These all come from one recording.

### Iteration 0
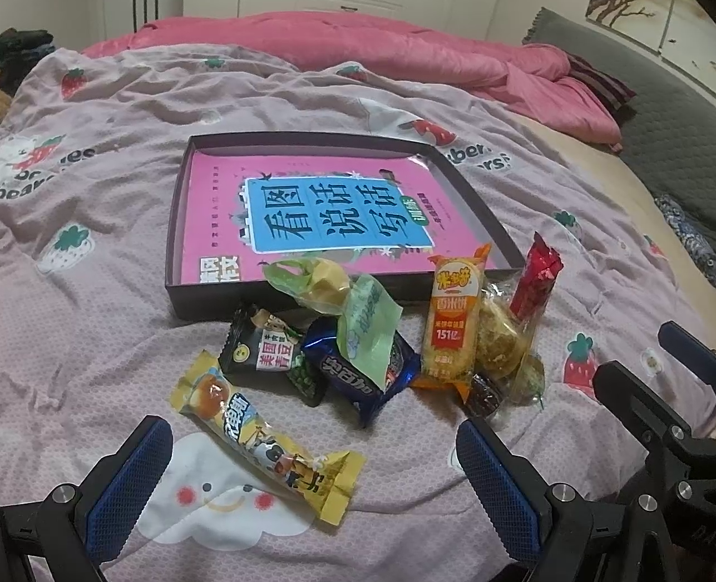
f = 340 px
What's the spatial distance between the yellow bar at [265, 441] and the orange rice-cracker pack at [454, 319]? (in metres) The distance is about 0.135 metres.
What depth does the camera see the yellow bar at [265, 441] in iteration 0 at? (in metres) Its depth is about 0.152 metres.
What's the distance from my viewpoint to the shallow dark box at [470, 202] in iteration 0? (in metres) I'd estimate 0.370 metres.

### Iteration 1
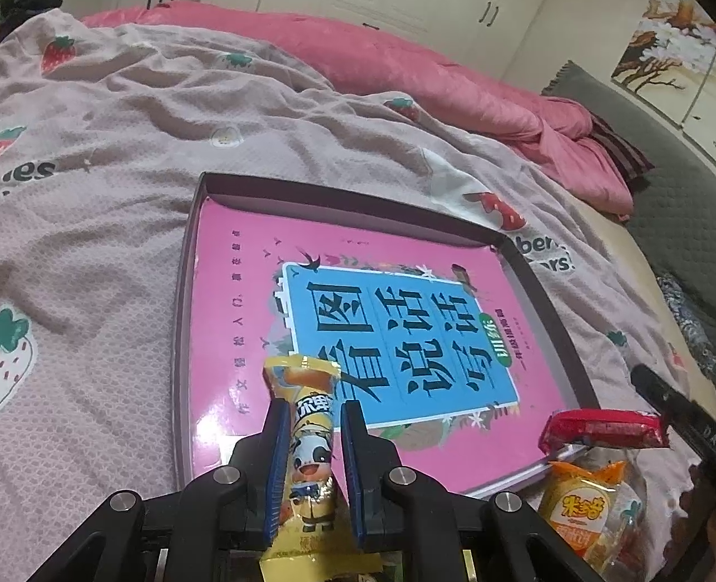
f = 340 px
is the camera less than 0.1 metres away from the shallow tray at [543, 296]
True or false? False.
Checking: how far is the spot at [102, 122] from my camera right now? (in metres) About 0.222 metres from the camera.
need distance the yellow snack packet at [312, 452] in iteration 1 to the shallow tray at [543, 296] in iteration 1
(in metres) I get 0.280 metres.
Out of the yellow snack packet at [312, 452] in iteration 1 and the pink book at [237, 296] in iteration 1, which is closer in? The yellow snack packet is nearer the lens.
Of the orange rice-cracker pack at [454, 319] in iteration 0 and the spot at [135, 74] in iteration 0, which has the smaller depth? It looks like the orange rice-cracker pack at [454, 319] in iteration 0 is nearer.
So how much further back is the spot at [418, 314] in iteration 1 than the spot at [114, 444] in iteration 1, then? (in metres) Something like 0.133 metres.
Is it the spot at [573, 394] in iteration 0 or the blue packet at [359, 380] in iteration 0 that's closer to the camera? The blue packet at [359, 380] in iteration 0.
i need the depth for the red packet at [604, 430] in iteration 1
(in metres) It's roughly 0.175 metres from the lens.
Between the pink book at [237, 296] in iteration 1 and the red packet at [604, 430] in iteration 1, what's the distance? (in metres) Around 0.256 metres.
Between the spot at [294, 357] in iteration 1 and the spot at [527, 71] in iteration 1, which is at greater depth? It would be the spot at [527, 71] in iteration 1.
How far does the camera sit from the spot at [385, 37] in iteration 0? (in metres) Depth: 0.718 metres.
